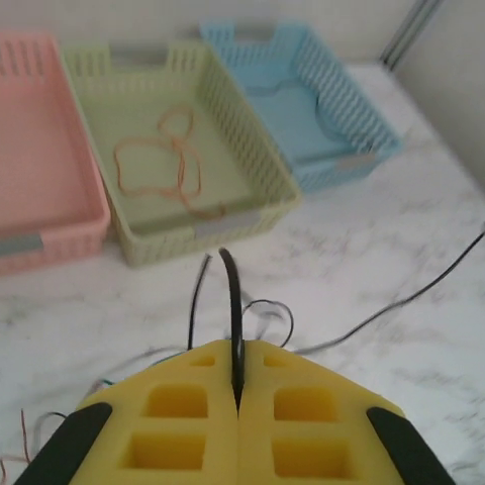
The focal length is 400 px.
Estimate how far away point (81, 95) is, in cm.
53.3
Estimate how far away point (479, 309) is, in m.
0.564
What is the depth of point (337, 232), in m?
0.562
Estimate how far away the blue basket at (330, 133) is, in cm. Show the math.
Actual size ≈ 29.6 cm
Edge pixels: (260, 26), (360, 178)
Size in pixels = √((360 − 260)² + (178 − 26)²) = 182 px
Depth = focal length × actual size ÷ size in pixels = 400 × 29.6 ÷ 182 = 65.1 cm
